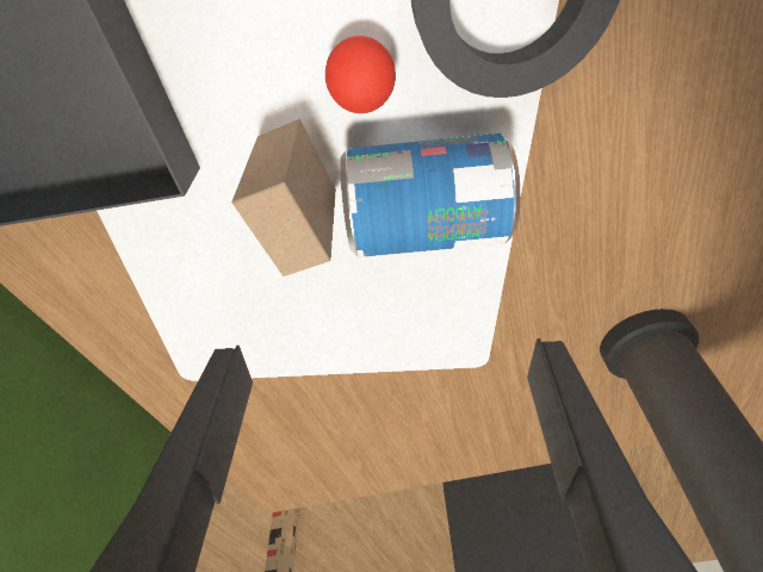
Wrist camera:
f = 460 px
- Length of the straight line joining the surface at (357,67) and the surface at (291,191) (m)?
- 0.08 meters.
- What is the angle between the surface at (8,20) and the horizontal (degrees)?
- 0°.
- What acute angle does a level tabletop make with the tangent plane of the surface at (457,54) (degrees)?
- 0°.
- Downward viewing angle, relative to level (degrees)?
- 49°.
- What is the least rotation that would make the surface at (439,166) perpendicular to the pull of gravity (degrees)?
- 60°.
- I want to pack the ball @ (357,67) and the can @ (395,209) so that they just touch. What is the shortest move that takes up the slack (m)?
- 0.02 meters.
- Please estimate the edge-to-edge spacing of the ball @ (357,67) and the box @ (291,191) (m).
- 0.03 meters.
